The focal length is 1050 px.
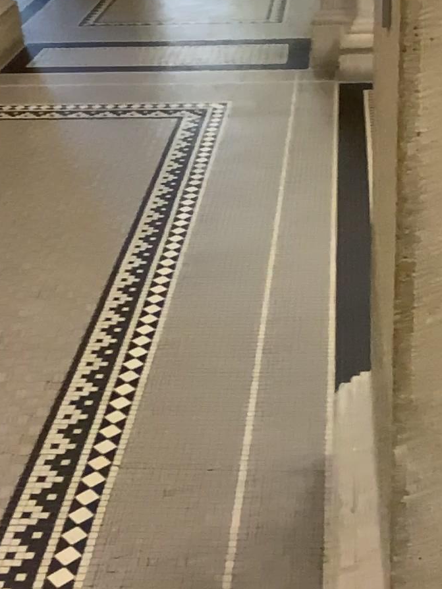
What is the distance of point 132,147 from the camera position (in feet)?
14.4

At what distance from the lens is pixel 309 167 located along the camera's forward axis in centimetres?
407

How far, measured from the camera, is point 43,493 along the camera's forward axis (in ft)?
7.90

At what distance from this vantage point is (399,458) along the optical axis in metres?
1.35

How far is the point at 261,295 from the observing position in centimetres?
320

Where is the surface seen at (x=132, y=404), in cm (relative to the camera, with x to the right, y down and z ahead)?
(-23, 28, 271)

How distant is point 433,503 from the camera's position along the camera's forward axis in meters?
1.37

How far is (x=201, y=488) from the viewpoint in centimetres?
239

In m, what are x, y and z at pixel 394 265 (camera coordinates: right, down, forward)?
(0.20, -0.03, 1.22)

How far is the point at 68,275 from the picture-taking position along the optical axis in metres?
3.38

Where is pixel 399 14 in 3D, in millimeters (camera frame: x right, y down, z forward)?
(189, -297, 1095)

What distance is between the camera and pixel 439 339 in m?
1.25
